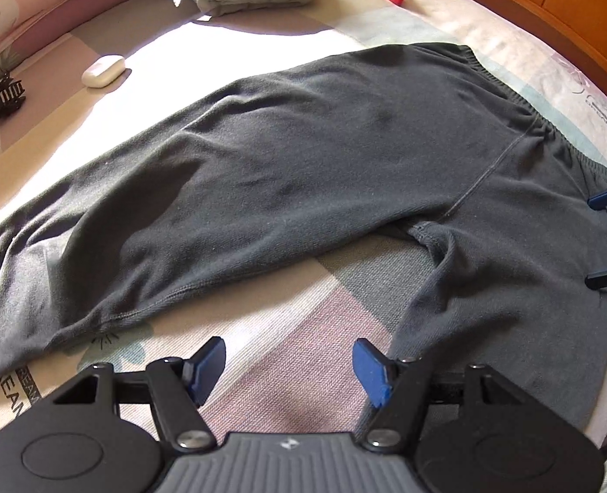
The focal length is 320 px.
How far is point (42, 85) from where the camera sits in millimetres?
296

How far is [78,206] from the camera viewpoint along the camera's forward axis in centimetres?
21.5

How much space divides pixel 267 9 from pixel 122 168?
30.9 centimetres

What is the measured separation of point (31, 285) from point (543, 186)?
44.8 cm

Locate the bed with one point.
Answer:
(293,313)

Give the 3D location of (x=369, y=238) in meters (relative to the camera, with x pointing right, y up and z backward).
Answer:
(0.044, 0.006, -0.213)

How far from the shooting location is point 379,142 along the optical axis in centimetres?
25.0

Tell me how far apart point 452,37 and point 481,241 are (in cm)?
35.9

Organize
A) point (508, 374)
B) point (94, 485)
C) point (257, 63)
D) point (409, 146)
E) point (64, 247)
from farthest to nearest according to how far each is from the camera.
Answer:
1. point (257, 63)
2. point (409, 146)
3. point (64, 247)
4. point (508, 374)
5. point (94, 485)

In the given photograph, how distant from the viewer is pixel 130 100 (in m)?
0.27

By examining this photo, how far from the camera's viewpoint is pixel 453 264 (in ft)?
0.61

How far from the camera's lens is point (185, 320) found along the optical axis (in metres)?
0.18

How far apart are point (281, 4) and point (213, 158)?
0.30 metres

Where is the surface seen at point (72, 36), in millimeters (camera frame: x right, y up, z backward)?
(-389, 375, -360)

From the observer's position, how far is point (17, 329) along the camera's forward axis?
0.17m

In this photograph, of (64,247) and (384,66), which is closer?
(64,247)

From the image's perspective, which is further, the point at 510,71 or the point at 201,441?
the point at 510,71

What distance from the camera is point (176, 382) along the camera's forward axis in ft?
0.27
